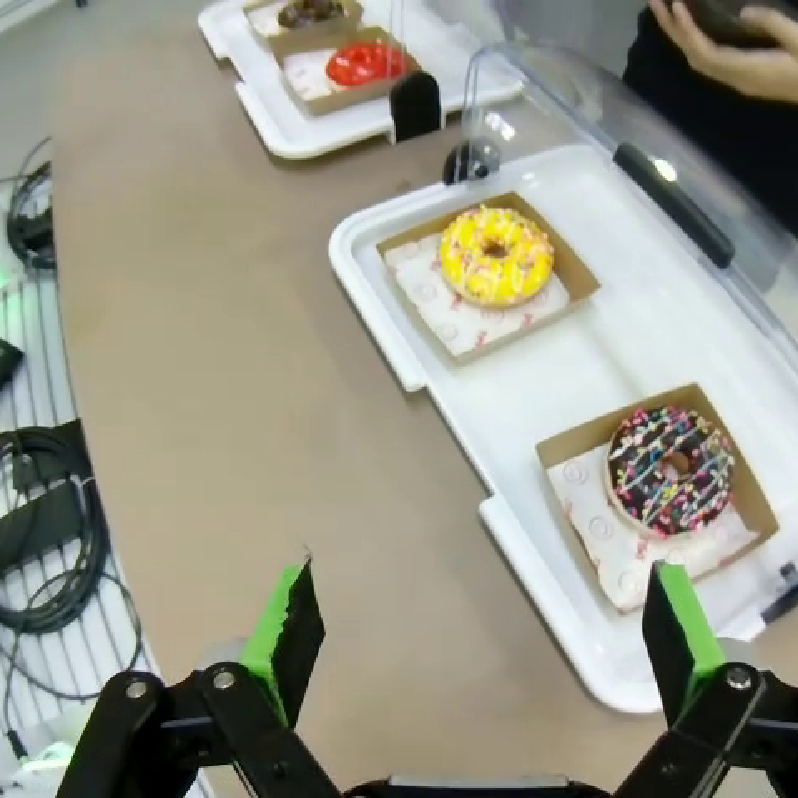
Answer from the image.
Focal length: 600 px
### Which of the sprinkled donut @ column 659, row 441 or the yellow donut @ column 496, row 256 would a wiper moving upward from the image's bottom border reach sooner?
The sprinkled donut

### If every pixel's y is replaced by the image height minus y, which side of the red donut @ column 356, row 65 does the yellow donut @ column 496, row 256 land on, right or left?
Right

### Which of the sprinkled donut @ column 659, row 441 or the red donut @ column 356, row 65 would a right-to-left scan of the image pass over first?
The sprinkled donut

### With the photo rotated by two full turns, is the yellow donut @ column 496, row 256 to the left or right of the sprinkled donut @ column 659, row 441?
Left

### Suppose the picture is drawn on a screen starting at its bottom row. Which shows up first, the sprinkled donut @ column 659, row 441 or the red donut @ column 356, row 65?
The sprinkled donut

